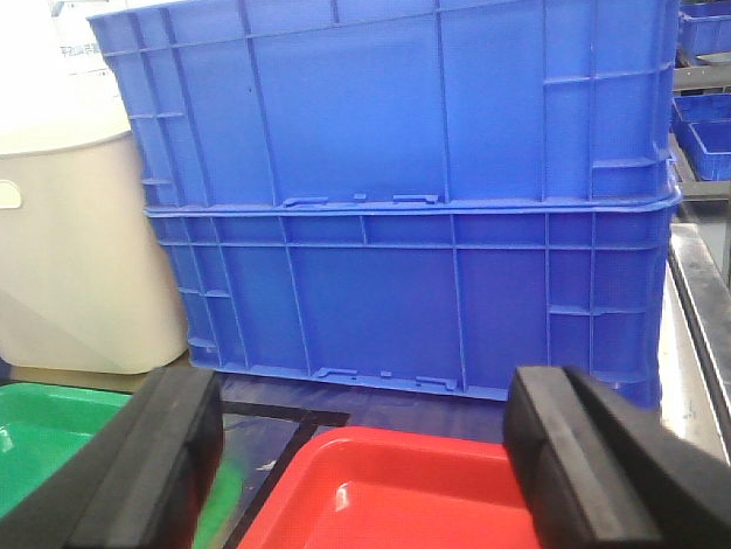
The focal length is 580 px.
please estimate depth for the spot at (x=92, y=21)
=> 44.1 centimeters.
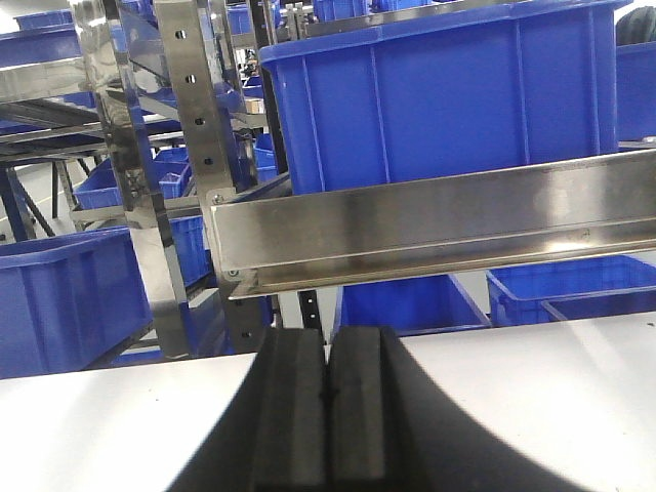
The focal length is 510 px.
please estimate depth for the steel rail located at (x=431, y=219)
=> 51.1 centimeters.
